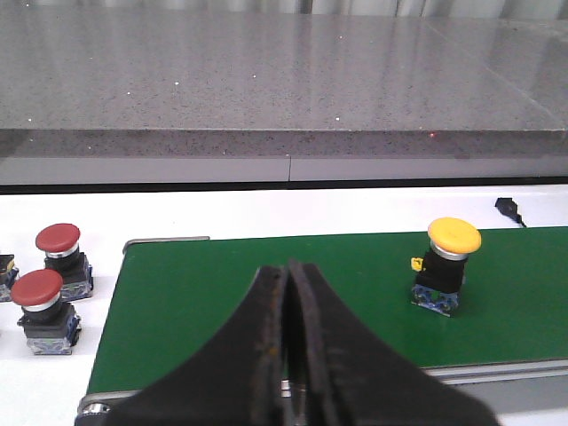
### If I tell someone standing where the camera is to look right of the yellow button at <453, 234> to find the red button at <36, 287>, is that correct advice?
no

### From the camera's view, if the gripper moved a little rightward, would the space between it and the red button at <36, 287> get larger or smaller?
larger

